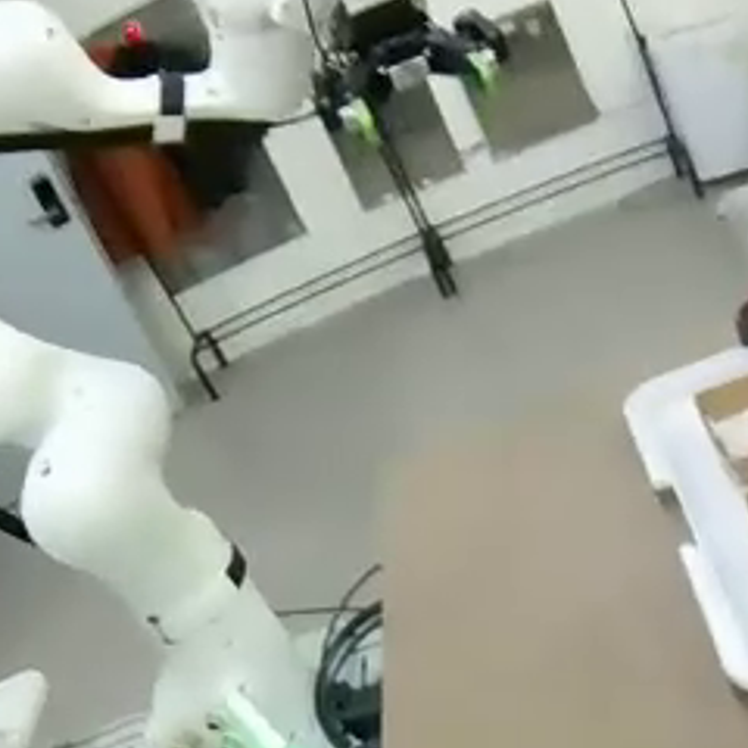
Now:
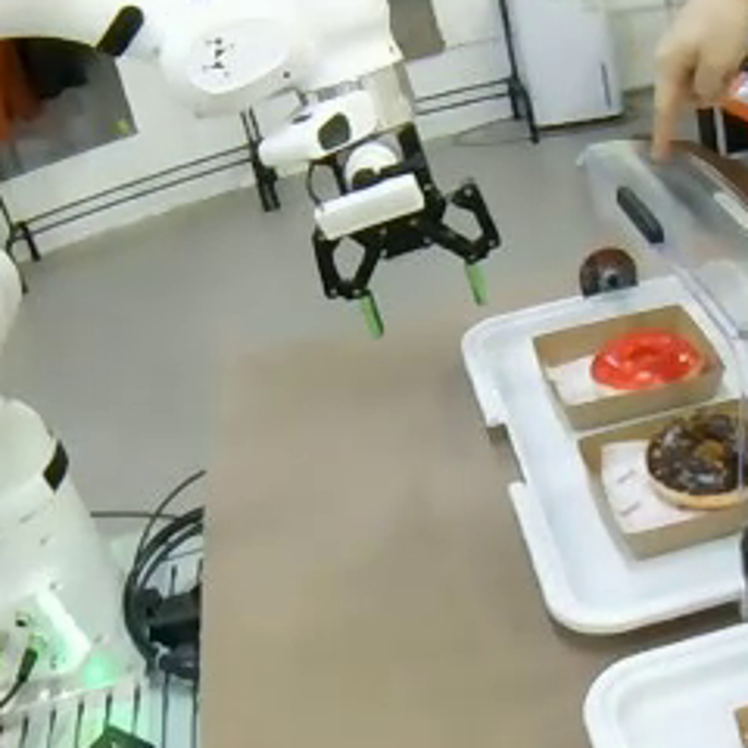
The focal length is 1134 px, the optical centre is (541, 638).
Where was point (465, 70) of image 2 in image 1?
[622, 134]
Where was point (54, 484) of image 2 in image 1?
[237, 587]
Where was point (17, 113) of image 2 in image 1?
[182, 225]
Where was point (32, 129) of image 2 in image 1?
[201, 238]
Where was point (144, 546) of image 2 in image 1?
[332, 641]
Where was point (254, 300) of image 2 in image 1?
[439, 385]
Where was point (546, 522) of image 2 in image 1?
[719, 582]
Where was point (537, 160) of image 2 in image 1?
[699, 215]
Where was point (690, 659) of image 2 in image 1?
out of view
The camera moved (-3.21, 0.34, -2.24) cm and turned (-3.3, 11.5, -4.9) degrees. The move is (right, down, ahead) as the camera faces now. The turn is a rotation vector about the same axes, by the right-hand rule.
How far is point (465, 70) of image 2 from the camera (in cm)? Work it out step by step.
In image 1: (622, 134)
Lens distortion: too large to triangulate
Depth ≈ 384.4 cm
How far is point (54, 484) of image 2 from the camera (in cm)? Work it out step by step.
In image 1: (237, 587)
Lens distortion: too large to triangulate
Depth ≈ 97.4 cm
